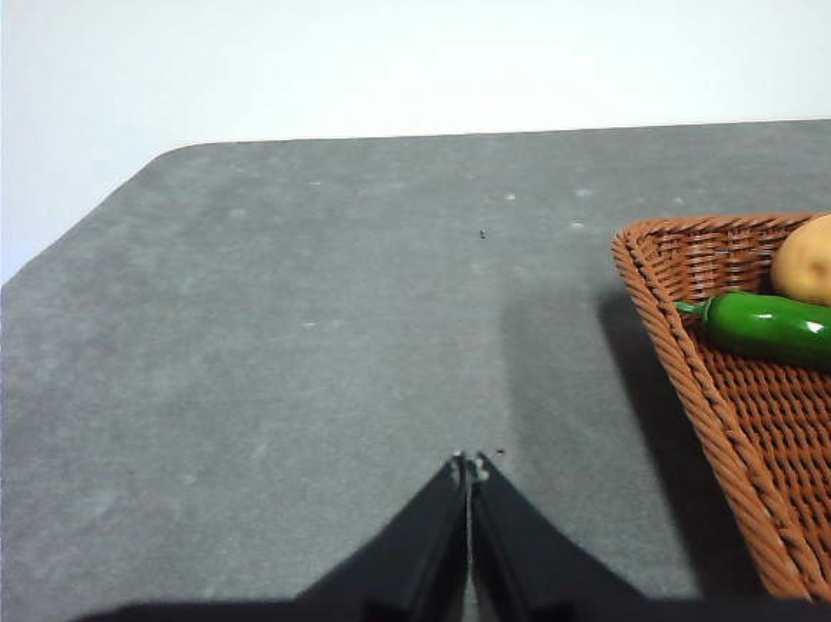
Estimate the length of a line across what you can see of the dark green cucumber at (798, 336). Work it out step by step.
True size ≈ 3.0 cm
Opposite edges: (792, 363), (807, 303)
Size in the image = √((807 - 792)² + (363 - 303)²) = 62 px
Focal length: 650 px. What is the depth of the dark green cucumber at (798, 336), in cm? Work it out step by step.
Depth = focal length · true size / size in the image = 650 · 3.0 / 62 = 31.5 cm
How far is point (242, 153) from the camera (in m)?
0.697
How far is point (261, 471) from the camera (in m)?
0.297
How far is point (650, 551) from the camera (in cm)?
25.4
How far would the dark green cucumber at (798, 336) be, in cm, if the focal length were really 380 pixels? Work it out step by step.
Depth = focal length · true size / size in the image = 380 · 3.0 / 62 = 18.4 cm
